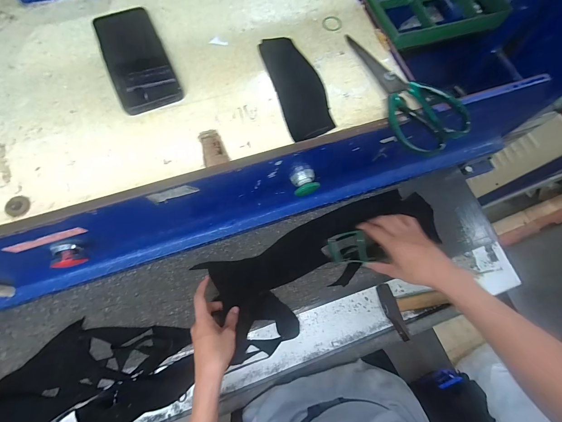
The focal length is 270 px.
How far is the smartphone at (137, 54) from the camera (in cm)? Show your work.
Edge pixels: (117, 12), (155, 109)
Real size across the line of sight ≈ 13.8 cm
Size in pixels = √((155 − 117)² + (109 − 12)²) = 104 px
Distance = focal length × real size ÷ size in pixels = 270 × 13.8 ÷ 104 = 35.8 cm
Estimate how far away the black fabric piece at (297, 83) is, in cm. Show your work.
Edge pixels: (278, 37), (315, 137)
Real size across the line of sight ≈ 14.3 cm
Size in pixels = √((315 − 278)² + (137 − 37)²) = 107 px
Distance = focal length × real size ÷ size in pixels = 270 × 14.3 ÷ 107 = 36.1 cm
